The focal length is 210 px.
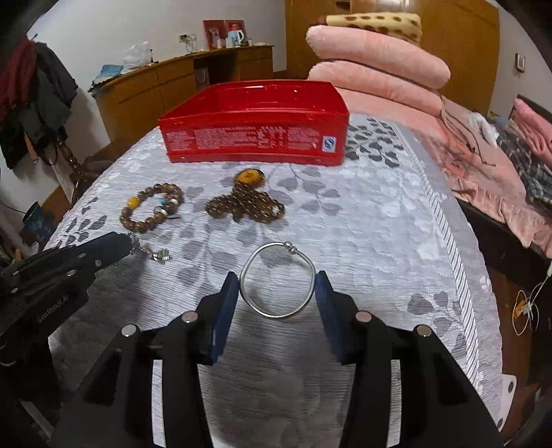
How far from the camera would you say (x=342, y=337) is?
0.215 ft

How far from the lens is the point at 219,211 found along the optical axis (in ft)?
0.64

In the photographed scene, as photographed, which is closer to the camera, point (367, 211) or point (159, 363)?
point (159, 363)

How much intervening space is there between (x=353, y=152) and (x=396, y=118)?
530 millimetres

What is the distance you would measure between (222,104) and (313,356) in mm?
475

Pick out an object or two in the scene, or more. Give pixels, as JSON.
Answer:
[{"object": "silver bangle", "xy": [276, 314]}]

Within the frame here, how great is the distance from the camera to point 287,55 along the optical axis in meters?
2.98

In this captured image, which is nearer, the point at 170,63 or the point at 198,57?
the point at 170,63

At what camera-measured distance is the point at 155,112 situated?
127.7 centimetres

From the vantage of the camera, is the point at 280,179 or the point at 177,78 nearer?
the point at 280,179

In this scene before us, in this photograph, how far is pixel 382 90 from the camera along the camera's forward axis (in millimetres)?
680

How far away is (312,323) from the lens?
0.427ft

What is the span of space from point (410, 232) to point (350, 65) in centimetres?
87.7

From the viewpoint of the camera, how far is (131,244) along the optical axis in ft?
0.47

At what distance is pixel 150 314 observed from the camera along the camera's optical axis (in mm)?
131

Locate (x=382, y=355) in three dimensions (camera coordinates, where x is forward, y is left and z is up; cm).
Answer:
(5.3, -3.4, -4.1)

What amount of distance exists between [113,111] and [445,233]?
1.83 m

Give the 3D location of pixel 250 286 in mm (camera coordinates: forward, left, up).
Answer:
(150, 19, -44)
